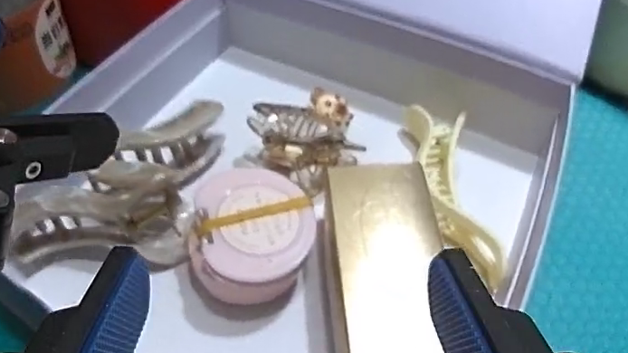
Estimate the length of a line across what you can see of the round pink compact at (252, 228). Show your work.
Real size ~ 5.9 cm
Edges: (252, 168), (252, 304)
Size in the image = 304 - 168 = 136 px
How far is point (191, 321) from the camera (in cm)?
22.9
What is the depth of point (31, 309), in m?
0.196
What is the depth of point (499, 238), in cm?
25.7
